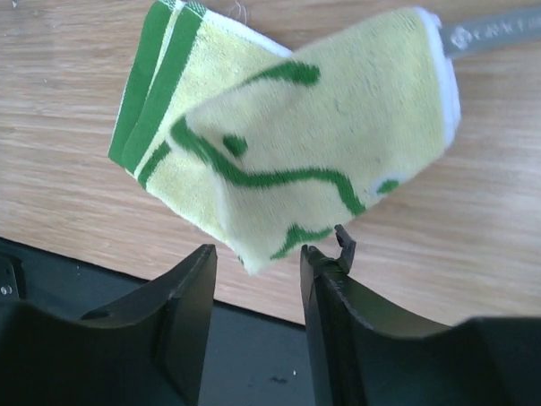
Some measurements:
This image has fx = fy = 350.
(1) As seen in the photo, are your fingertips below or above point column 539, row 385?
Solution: The fingertips appear above point column 539, row 385 in the photo.
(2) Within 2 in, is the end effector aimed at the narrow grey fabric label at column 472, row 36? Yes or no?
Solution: no
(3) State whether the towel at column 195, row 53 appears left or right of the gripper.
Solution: I'd say left.
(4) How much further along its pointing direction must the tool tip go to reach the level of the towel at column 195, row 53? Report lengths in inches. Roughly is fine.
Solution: Roughly 5 in.
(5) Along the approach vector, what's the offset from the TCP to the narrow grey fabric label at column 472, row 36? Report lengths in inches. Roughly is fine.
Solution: Approx. 3 in.
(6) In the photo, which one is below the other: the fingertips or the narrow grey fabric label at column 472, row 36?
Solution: The fingertips appear below the narrow grey fabric label at column 472, row 36 in the photo.
